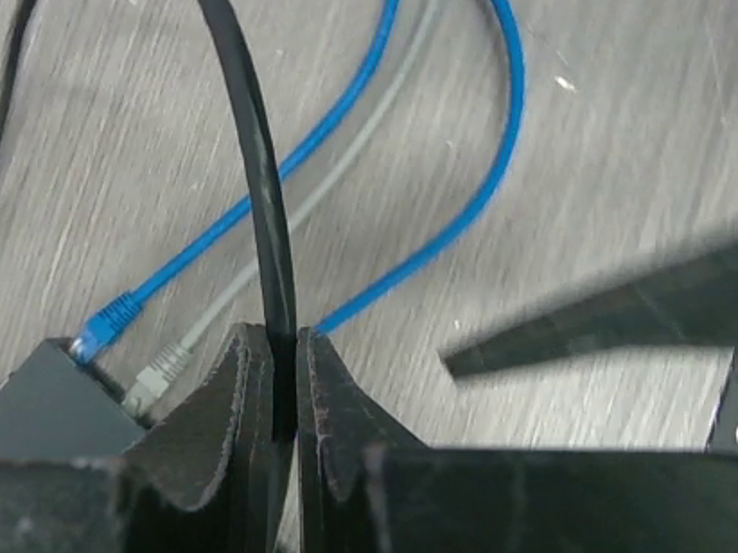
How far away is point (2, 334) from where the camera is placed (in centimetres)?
29.8

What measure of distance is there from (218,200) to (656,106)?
0.187 metres

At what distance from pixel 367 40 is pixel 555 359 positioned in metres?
0.239

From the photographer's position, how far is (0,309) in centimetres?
29.9

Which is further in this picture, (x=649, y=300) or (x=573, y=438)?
(x=573, y=438)

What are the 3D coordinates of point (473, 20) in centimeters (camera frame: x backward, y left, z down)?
(-30.4, -4.4, -11.0)

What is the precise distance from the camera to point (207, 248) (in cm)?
29.9

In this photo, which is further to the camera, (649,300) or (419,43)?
(419,43)

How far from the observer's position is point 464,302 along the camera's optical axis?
0.977 feet

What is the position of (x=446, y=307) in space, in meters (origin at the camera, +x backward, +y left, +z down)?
(-0.298, -0.031, 0.013)

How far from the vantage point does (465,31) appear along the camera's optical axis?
0.304 meters

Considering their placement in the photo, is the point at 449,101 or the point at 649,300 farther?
the point at 449,101

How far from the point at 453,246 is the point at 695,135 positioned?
0.356ft

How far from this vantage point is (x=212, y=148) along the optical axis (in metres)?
0.302

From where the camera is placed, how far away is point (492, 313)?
0.976 ft

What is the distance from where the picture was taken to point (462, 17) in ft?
0.998

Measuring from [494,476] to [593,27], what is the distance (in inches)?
11.99

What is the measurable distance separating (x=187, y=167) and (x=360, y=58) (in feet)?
0.291

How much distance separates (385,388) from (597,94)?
15.1cm

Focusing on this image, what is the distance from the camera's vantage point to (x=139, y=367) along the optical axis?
0.975ft

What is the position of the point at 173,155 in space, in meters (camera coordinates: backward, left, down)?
(-0.302, 0.086, -0.053)
